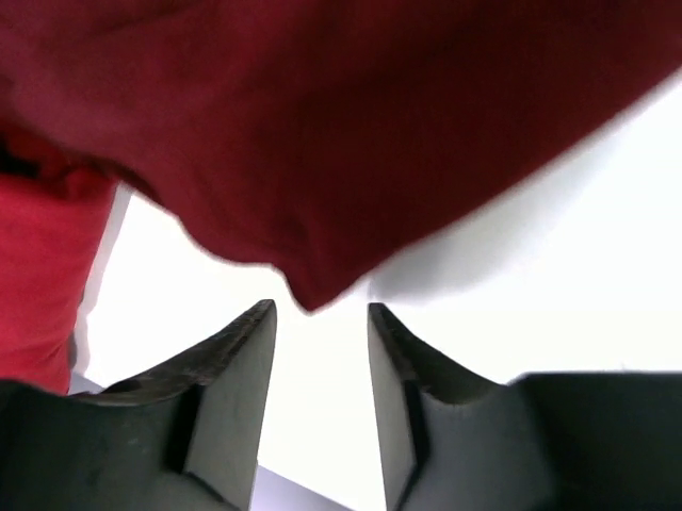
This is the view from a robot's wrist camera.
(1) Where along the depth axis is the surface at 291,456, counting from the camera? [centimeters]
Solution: 30.9 cm
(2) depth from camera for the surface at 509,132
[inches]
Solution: 3.4 in
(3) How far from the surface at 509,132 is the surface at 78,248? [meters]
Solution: 0.146 m
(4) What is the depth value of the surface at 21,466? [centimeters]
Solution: 3.5 cm
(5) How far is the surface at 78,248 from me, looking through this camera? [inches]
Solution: 5.9 in
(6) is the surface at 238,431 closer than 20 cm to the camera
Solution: yes
